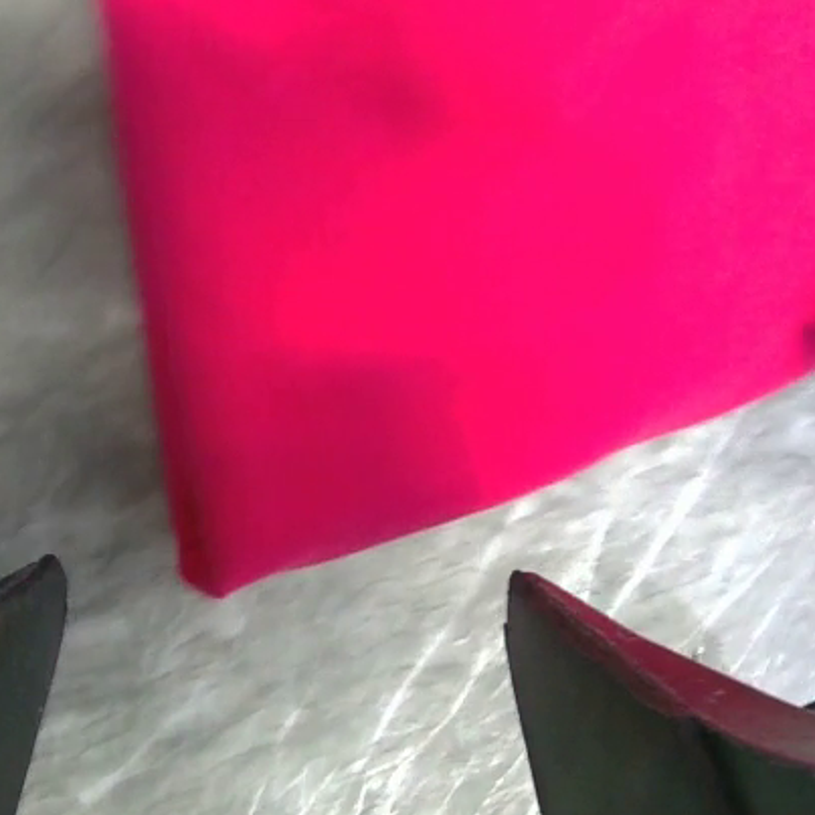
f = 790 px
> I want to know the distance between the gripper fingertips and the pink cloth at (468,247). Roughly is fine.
My estimate: 79 mm.
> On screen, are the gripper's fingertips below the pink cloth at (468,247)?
Yes.
